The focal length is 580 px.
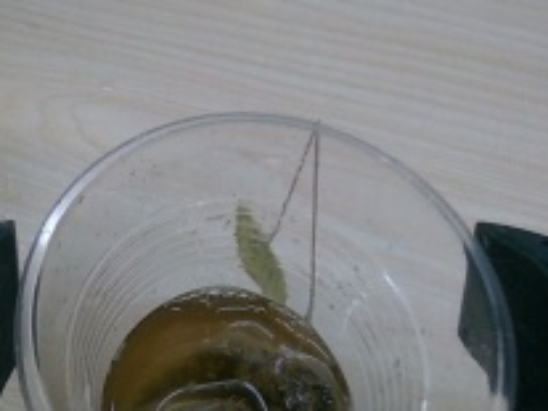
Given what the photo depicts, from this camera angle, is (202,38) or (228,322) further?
(202,38)

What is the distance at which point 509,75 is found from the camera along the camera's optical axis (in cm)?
27.1

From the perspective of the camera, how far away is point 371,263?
114 mm

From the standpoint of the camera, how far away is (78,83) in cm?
23.0

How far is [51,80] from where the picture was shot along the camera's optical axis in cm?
22.8

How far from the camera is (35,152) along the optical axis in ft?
0.68

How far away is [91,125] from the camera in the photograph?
21.8 centimetres

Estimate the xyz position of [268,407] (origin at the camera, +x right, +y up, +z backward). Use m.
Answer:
(-0.001, -0.034, -0.099)

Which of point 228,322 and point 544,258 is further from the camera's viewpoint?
point 228,322

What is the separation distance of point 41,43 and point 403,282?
200 millimetres

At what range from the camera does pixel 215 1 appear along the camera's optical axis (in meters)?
0.27

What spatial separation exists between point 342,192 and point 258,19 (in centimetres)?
18.0

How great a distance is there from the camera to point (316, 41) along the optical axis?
0.875ft

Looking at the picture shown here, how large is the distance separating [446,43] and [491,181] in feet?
0.26

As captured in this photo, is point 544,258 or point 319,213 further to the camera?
point 319,213

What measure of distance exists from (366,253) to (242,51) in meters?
0.16

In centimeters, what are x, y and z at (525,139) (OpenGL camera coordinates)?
(10.0, 2.7, -25.0)
